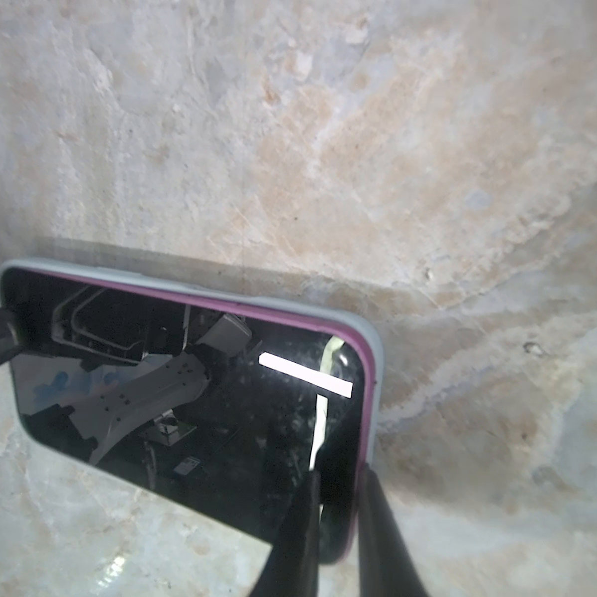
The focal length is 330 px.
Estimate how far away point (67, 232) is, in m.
0.129
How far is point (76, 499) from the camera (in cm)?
15.5
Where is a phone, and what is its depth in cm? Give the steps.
Location: (205, 392)
Endpoints: (159, 494), (199, 287)
Size in pixels = sqrt((199 - 159)^2 + (494 - 287)^2) = 211 px
True size ≈ 7.5 cm
Distance = focal length * true size / size in pixels = 330 * 7.5 / 211 = 11.7 cm
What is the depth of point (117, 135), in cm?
11.6
